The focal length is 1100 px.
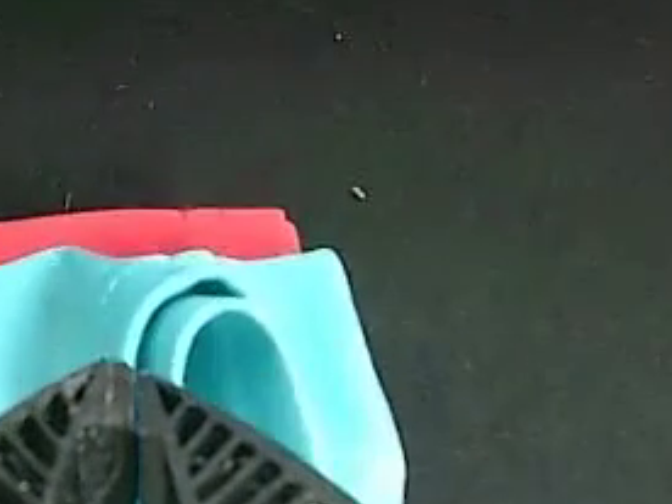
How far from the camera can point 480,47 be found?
10.15 inches

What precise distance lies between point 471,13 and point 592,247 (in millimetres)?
59

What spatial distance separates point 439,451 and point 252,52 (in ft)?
0.30

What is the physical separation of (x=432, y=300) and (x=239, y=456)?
127 mm

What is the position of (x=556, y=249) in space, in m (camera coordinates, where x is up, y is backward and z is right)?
(0.001, -0.253, 0.047)

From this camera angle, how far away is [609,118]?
0.27 m

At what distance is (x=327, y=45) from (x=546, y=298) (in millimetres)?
72

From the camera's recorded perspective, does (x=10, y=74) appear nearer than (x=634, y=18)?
Yes

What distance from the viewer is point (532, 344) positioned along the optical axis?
244mm

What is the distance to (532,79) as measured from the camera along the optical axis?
0.26 meters

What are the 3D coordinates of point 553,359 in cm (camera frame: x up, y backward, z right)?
(-2.3, -24.6, 4.5)

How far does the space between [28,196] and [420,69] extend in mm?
94

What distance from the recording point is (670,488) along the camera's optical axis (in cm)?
25.0

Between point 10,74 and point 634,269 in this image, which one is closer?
point 10,74

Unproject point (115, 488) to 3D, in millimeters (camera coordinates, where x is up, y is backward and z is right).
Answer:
(-26, -120, -24)

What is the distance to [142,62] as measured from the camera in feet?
0.73

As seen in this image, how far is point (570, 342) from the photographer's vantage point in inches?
9.78

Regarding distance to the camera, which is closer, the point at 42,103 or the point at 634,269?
the point at 42,103

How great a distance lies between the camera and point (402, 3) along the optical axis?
0.827 feet

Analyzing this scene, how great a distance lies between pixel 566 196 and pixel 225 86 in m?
0.08

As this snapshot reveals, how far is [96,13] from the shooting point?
0.22 m
